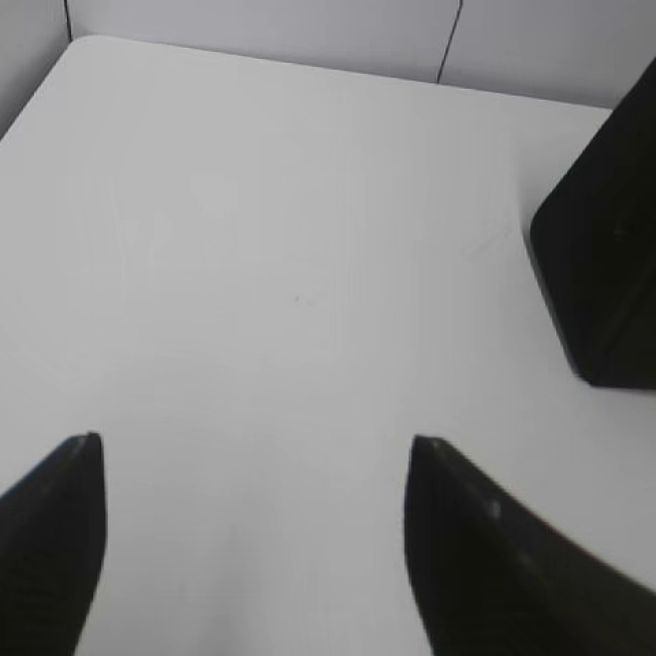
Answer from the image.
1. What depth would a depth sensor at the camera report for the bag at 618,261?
419 millimeters.
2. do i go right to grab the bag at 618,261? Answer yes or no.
Yes.
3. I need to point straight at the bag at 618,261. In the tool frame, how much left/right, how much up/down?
228 millimeters to the right, then 52 millimeters down.
